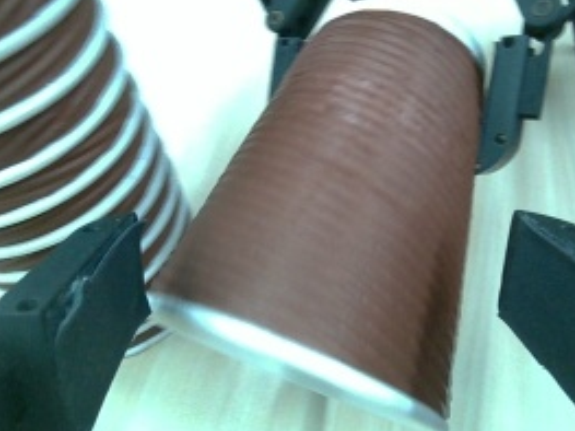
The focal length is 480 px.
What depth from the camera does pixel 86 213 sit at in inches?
5.87

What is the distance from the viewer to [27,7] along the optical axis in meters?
0.11

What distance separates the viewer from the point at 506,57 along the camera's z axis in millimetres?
135

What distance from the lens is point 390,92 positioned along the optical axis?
0.407ft

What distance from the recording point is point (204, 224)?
0.384 ft

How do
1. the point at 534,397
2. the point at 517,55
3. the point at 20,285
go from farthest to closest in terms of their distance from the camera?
1. the point at 534,397
2. the point at 517,55
3. the point at 20,285

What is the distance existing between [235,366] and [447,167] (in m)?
0.13

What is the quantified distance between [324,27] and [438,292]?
0.09m

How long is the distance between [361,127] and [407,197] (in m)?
0.02

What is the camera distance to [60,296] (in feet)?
0.23

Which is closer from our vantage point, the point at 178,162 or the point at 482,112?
the point at 482,112

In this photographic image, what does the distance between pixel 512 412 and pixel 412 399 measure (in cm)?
11.1

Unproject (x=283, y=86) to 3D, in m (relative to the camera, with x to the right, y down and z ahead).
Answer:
(-0.001, -0.038, 0.139)

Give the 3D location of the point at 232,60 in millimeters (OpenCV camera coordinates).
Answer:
(-40, -115, 347)

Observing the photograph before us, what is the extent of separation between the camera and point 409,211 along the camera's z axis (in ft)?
0.37

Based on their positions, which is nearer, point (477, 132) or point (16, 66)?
point (16, 66)

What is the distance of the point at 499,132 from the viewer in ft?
0.45

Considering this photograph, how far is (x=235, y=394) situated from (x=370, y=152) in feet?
0.43

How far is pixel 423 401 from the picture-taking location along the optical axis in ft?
0.33

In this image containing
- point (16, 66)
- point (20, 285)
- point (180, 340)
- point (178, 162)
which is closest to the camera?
point (20, 285)

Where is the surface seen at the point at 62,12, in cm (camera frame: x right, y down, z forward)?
(-5.7, -5.1, 11.7)

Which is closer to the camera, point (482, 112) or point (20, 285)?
point (20, 285)

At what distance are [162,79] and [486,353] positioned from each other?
0.896 feet
